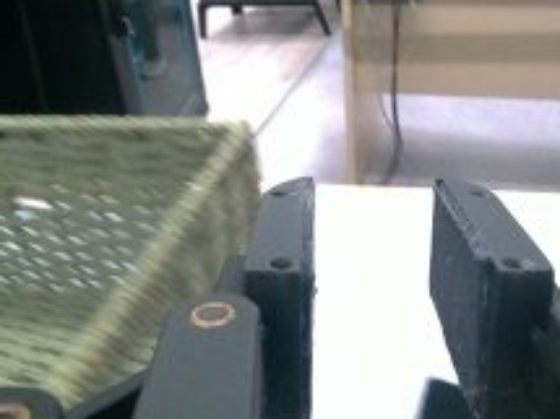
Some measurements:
Query: Check if the point at (467,154) is closer to camera than the point at (136,180). Answer yes or no.
Result: no
Query: Guess how far the point at (488,360) is from the lens. I need it in cm. No need to be exact. Don't use digits.
Result: eight centimetres
Query: Work out how much farther the point at (14,313) lies from the camera than the point at (152,303) does. I need it in cm. No need to be exact. Don't use digits.
Result: sixteen centimetres
Query: Not the pixel distance, the real one: how far is the point at (14,313) from the point at (136,180)? I need it in cm. No need to be exact. Don't use digits.
Result: twelve centimetres
Query: Estimate how far the point at (313,87) lies from the point at (488,149) in the physical scene. I need it in cm. No need to be exact. Don't use digits.
Result: eighty-eight centimetres
Query: Please estimate how far the point at (152,303) lies from the point at (467,154). I need it in cm. No need to be exact. Don't use digits.
Result: one hundred eighty-seven centimetres
Query: distance from camera to the point at (488,149)? I need it in cm. No need to be exact. Don't use digits.
Result: one hundred ninety-two centimetres
Query: Camera-to-point at (313,87) range? I need it in cm. No need to be exact. Don't use digits.
Result: two hundred fifty centimetres
